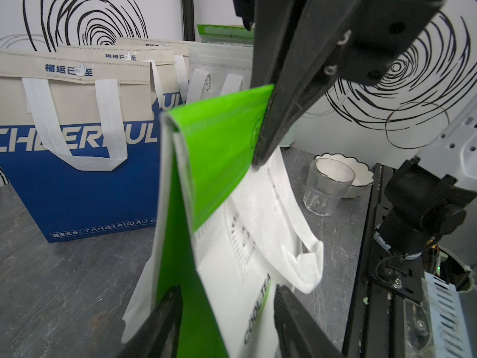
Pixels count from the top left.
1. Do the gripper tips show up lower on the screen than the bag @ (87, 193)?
Yes.
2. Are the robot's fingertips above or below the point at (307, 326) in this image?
In the image, the robot's fingertips are above the point at (307, 326).
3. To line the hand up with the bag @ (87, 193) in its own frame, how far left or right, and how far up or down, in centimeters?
Move 21.2cm to the left and 6.4cm down.
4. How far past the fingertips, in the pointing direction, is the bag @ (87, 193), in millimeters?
About 200mm, forward only.
